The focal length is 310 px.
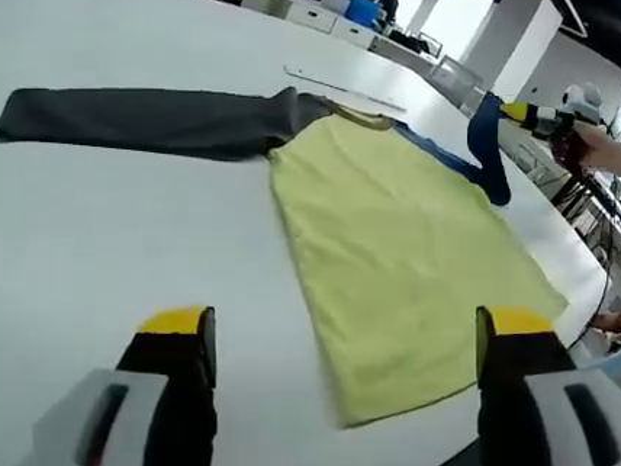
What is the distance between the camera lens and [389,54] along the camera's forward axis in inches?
97.52

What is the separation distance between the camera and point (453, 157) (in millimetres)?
505

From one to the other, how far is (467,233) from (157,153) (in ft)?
1.15

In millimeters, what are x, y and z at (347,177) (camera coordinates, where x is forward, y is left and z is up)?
(318, -39, 58)

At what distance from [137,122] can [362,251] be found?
23.7 centimetres

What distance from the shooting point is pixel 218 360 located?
0.491ft

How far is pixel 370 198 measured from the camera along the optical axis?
309 millimetres

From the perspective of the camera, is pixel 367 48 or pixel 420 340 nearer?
pixel 420 340

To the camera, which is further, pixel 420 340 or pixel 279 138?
pixel 279 138

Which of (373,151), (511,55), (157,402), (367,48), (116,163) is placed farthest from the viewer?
(511,55)

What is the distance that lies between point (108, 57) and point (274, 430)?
1.456 ft

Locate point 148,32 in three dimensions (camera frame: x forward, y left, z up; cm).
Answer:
(39.2, 29.6, 32.7)

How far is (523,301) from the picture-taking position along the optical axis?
0.29 metres

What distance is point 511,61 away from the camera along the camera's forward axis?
3109mm

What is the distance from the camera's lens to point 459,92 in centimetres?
248.5

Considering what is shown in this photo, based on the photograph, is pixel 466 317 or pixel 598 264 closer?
pixel 466 317

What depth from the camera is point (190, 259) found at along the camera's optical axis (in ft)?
0.60

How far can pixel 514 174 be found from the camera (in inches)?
26.55

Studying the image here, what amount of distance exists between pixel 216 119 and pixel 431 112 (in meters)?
0.64

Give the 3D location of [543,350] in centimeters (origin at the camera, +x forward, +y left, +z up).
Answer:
(7.0, -6.9, -4.1)

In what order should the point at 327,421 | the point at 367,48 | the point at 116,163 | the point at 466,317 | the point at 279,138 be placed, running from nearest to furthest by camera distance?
the point at 327,421
the point at 116,163
the point at 466,317
the point at 279,138
the point at 367,48

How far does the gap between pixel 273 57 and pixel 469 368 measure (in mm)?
586

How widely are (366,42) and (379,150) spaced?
2.37 meters
